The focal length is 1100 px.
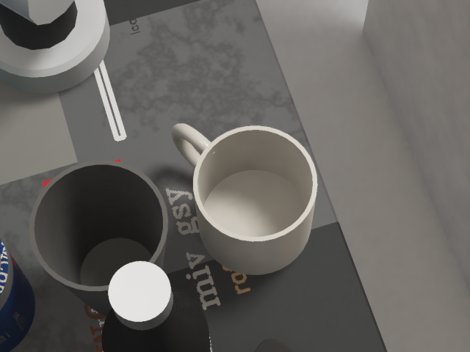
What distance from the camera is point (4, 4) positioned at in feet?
2.354

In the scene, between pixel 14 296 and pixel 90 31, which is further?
pixel 90 31

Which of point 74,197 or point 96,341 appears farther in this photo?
point 96,341

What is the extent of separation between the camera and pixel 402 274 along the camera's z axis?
1570 mm

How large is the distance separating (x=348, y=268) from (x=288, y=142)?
0.106 m

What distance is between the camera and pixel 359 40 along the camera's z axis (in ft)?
5.612

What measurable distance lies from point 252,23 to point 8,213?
0.235 meters

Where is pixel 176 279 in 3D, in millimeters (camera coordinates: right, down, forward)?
(-41, 73, 767)

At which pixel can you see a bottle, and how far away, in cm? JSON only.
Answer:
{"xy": [152, 314], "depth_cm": 52.1}

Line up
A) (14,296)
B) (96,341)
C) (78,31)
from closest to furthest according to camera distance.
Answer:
(14,296) < (96,341) < (78,31)

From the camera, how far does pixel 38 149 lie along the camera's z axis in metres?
0.805

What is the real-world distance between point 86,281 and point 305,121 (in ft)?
3.068

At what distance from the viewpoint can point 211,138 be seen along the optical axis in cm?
80.6

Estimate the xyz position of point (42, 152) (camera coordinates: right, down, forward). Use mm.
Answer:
(-141, -18, 804)

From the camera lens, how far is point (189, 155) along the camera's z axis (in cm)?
77.2

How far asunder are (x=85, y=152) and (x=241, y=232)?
13.1 cm

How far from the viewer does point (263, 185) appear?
788mm

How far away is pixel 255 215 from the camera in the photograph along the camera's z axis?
0.779 meters
